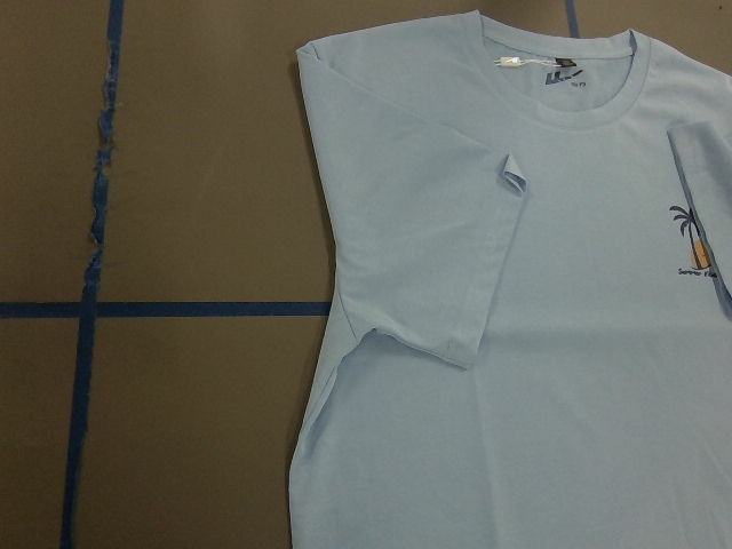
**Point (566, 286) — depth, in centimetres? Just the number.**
42.0

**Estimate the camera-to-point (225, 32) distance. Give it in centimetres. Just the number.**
41.7

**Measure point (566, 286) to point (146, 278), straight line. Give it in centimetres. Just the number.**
31.1

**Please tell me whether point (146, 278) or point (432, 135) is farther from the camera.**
point (432, 135)

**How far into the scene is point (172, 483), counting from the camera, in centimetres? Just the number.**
32.4

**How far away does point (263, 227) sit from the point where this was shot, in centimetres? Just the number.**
38.2

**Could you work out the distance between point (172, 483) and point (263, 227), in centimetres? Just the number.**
17.7

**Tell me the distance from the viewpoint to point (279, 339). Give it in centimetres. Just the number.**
36.3

